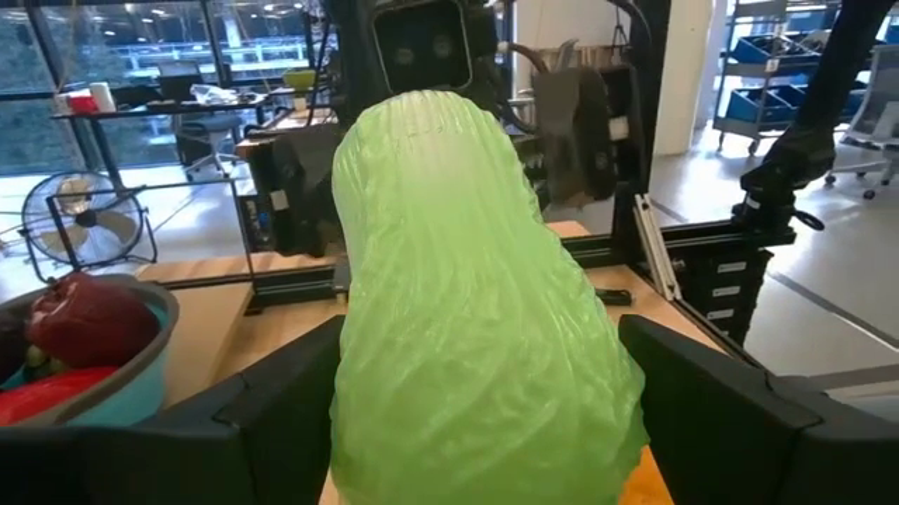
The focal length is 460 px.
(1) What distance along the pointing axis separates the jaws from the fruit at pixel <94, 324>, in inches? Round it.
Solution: Roughly 8 in.
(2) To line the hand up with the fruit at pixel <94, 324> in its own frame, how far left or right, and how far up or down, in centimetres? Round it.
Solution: You'd move 28 cm left and 11 cm down.
